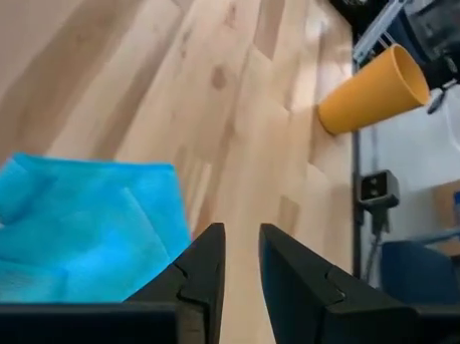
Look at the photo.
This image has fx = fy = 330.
Measured along the approach axis, the fingertips are short of the yellow-orange cup by 317 millimetres.
To center on the light blue cloth at 92,235, the arm must translate left.
The lateral and vertical move bringing the gripper in line with the yellow-orange cup is 197 millimetres right and 27 millimetres up.
